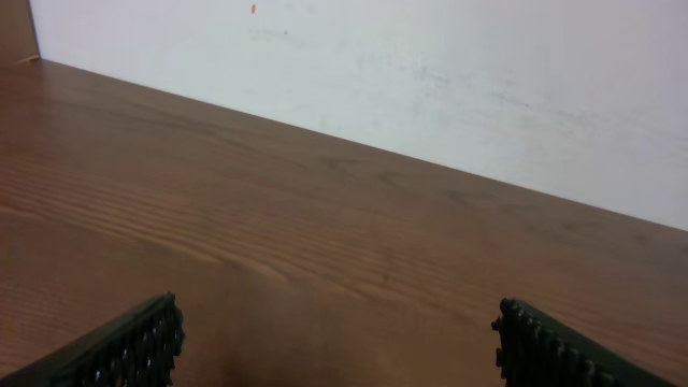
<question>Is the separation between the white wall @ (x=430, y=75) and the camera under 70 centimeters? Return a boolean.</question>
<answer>true</answer>
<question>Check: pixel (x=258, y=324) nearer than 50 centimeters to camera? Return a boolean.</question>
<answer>true</answer>
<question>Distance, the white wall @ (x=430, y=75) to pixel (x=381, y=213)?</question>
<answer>25 centimeters</answer>
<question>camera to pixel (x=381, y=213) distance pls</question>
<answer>45 centimeters</answer>
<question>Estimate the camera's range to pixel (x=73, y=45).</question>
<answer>57 centimeters</answer>
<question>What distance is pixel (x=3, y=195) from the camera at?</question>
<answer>32 centimeters</answer>
